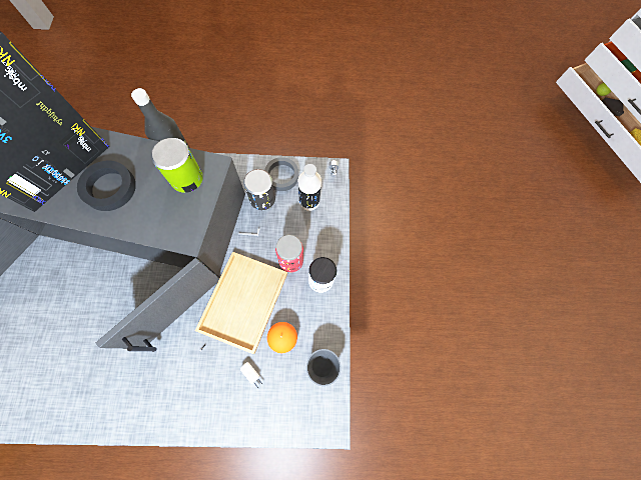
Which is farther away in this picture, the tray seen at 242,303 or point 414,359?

Point 414,359

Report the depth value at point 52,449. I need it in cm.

About 128.4 centimetres

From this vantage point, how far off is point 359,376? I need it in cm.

About 141.1 centimetres

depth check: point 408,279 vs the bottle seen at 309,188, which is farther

Point 408,279

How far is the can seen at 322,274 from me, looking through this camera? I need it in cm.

About 79.9 centimetres

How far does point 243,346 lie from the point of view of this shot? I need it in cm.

About 85.3 centimetres

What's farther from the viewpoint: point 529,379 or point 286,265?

Point 529,379

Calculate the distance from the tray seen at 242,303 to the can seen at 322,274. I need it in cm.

About 23.9 centimetres

